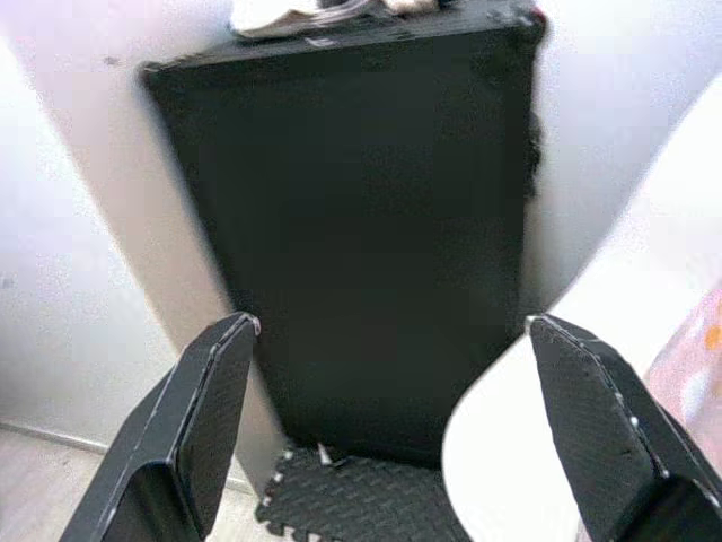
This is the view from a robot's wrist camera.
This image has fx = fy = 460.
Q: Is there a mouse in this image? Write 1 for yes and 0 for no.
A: 0
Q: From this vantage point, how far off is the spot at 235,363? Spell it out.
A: four inches
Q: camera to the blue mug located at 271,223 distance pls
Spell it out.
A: no blue mug in this image
